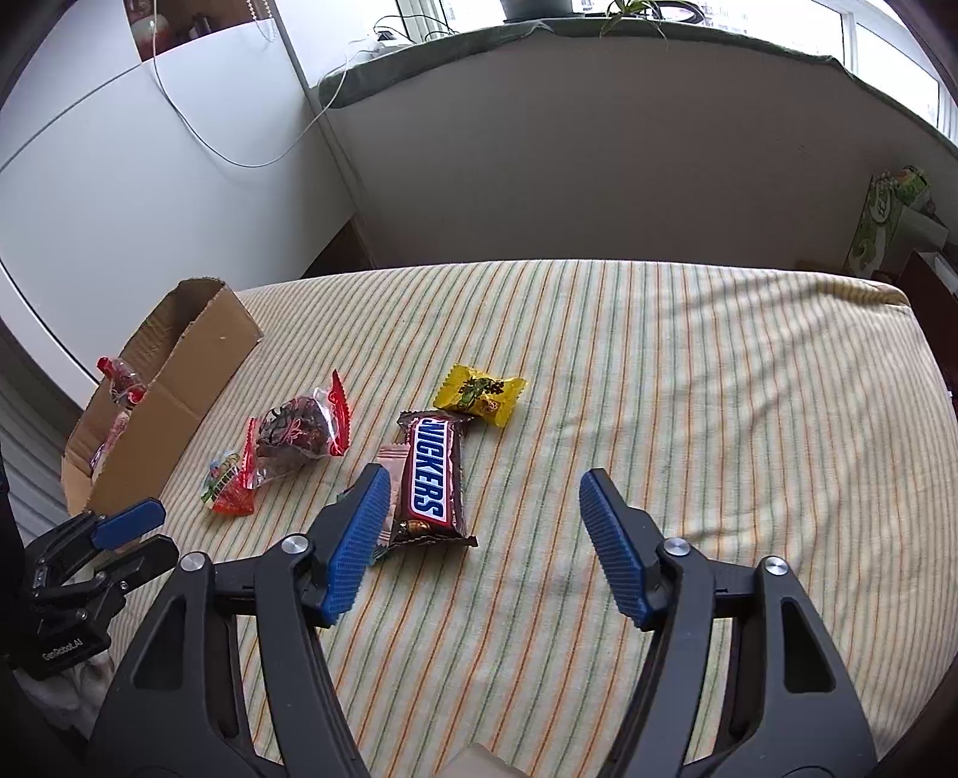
### Straight-line distance, the striped bedcover seen at (770, 412) to the yellow candy seen at (473, 392)? Give it in cm. Round it.
16 cm.

### Does the yellow candy fit in 6 cm of space side to side?
Yes.

